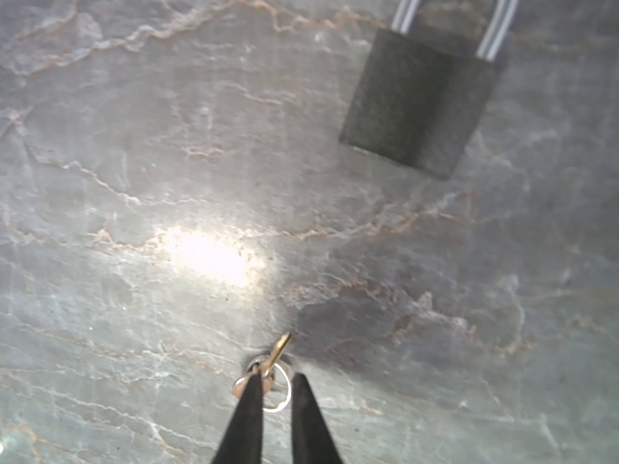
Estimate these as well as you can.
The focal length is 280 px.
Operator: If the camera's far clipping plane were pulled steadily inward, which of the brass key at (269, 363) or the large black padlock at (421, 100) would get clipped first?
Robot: the brass key
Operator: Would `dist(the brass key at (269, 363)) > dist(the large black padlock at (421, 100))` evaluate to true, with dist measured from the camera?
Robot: yes
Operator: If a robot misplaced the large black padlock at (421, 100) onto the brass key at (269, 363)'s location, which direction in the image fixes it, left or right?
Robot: right
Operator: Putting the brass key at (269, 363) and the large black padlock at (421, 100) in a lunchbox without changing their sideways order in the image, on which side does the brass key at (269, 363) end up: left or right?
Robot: left
